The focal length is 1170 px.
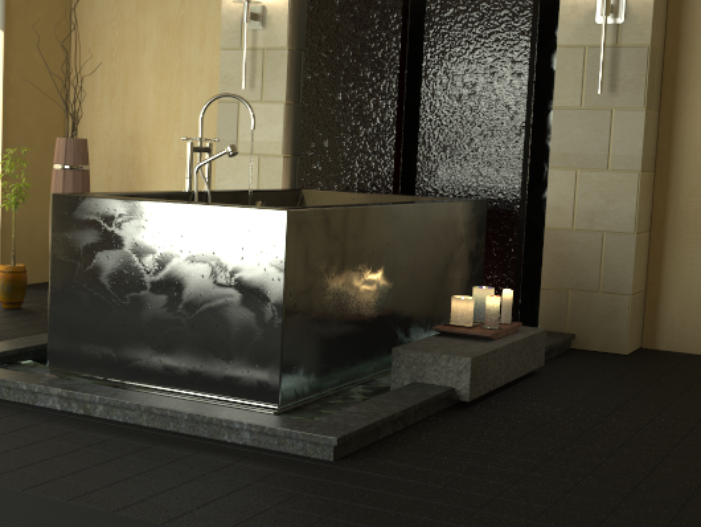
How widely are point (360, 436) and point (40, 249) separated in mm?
4460

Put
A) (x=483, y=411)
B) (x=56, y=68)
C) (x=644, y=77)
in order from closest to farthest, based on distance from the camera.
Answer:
(x=483, y=411) < (x=644, y=77) < (x=56, y=68)

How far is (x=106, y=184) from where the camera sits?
7.76 meters

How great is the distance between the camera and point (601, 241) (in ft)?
19.9

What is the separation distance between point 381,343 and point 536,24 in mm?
2175

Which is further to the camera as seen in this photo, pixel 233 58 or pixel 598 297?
pixel 233 58

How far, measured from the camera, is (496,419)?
14.5 feet

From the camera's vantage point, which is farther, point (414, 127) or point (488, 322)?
point (414, 127)

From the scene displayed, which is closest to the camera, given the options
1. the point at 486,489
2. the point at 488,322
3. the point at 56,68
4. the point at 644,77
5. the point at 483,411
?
the point at 486,489

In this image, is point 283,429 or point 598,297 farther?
point 598,297

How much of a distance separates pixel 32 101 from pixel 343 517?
5.16 metres

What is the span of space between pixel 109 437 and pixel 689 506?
1.79 meters

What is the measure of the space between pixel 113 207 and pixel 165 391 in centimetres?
73

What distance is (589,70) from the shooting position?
6.03m

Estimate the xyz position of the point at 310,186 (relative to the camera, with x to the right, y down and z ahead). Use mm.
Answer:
(-235, -445, 6762)

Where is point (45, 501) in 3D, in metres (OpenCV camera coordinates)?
(-0.81, 0.64, 3.08)

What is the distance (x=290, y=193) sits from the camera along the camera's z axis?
20.2 ft

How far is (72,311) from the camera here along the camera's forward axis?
4550mm

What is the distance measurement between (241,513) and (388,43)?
3925mm

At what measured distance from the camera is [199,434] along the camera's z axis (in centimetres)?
388

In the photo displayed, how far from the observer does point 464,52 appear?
20.7 ft

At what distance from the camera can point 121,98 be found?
7670mm

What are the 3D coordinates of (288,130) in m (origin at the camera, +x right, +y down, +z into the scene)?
(-0.36, -0.78, 6.84)
